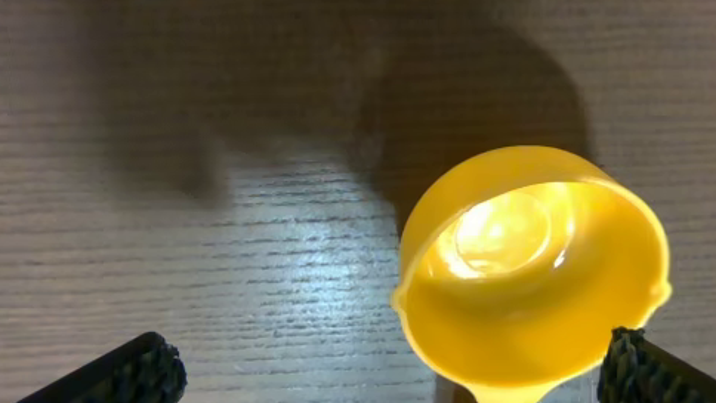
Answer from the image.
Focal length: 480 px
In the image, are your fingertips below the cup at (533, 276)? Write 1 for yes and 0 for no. 1
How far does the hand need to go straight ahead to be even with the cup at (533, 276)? 4.8 cm
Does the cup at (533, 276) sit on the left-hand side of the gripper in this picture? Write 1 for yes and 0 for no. 0
